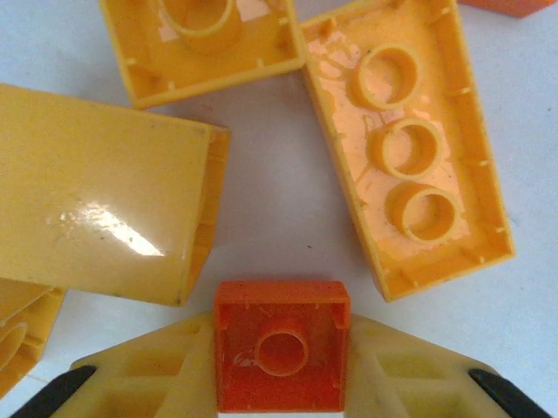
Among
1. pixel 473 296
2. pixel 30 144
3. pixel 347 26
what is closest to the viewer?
pixel 30 144

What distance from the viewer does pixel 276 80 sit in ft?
0.263

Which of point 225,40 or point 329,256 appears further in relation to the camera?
point 329,256

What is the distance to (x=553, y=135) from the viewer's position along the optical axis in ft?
0.280

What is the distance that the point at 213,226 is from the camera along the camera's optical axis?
82 mm

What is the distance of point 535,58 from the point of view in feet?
0.266

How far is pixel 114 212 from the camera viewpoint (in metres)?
0.054

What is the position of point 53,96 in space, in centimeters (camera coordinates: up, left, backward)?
(1.7, 3.3, -5.1)

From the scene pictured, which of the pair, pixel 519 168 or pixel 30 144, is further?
pixel 519 168

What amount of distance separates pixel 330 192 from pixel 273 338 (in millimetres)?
40

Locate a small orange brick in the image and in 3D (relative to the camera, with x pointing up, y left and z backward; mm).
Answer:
(281, 335), at (-33, -1, -88)

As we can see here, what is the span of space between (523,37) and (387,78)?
35 millimetres

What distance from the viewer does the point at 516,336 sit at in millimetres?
97

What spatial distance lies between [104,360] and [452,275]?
77mm

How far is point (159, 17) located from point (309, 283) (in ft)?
0.222

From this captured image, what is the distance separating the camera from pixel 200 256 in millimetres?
69

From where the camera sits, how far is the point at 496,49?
3.16 inches

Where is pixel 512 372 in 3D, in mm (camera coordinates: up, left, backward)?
(-48, -69, -100)
